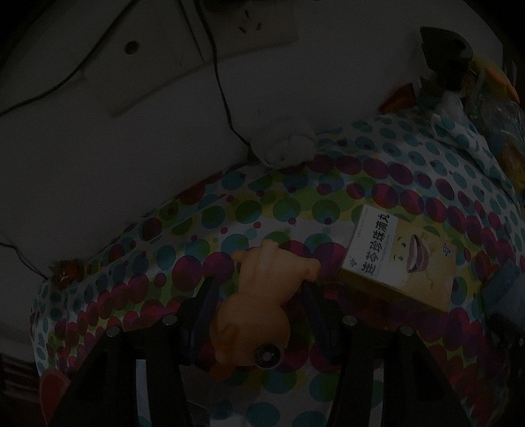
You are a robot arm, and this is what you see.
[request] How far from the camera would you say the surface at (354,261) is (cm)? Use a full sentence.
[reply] The camera sees the surface at (354,261) at a depth of 10.9 centimetres.
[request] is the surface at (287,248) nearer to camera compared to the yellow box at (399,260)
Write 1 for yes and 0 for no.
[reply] 0
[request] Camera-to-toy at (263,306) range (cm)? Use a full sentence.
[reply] In camera coordinates, the toy at (263,306) has a depth of 9.5 centimetres.
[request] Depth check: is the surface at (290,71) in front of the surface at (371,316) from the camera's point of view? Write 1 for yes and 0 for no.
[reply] 0
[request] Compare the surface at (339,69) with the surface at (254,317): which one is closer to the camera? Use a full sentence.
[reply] Of the surface at (339,69) and the surface at (254,317), the camera is closer to the surface at (254,317).
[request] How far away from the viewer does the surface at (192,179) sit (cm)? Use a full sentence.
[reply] Along the camera's viewing axis, the surface at (192,179) is 20.3 centimetres out.
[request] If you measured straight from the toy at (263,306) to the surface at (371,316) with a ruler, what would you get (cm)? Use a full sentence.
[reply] The straight-line distance between the toy at (263,306) and the surface at (371,316) is 8.3 centimetres.
